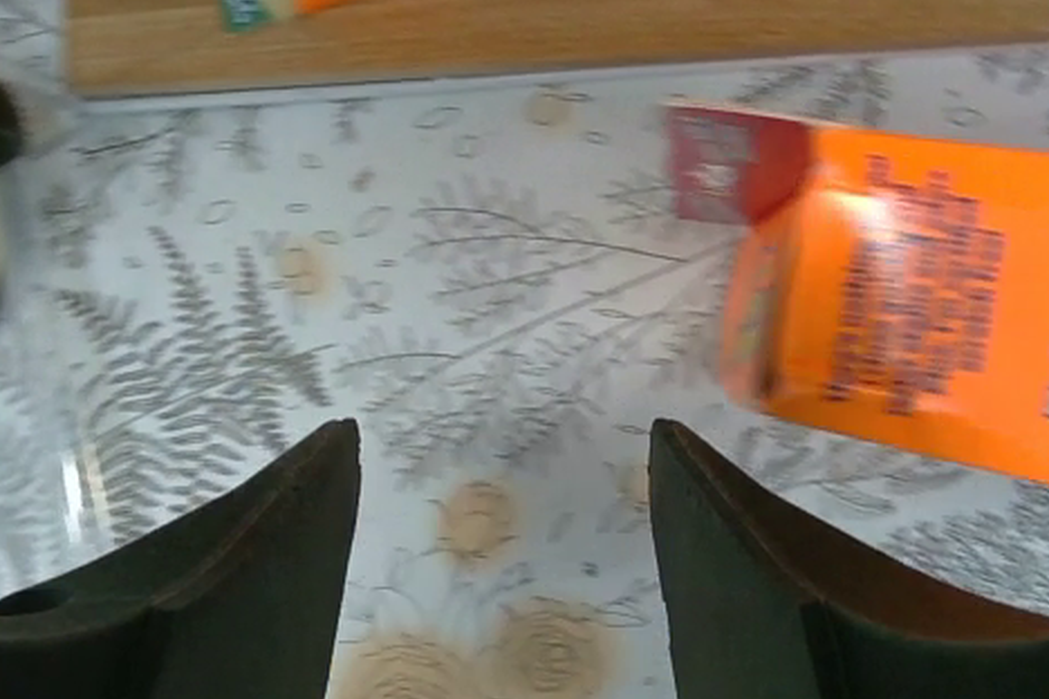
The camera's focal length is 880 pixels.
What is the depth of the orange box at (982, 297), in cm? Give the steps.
Physical size ≈ 3.8 cm
Edge pixels: (962, 462), (1001, 148)
Size in the image = √((1001 − 962)² + (462 − 148)²) = 316 px
Depth = focal length × physical size / size in the image = 880 × 3.8 / 316 = 10.6 cm
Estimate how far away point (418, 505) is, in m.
0.229
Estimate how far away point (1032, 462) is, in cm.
10.5
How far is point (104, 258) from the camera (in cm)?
24.8
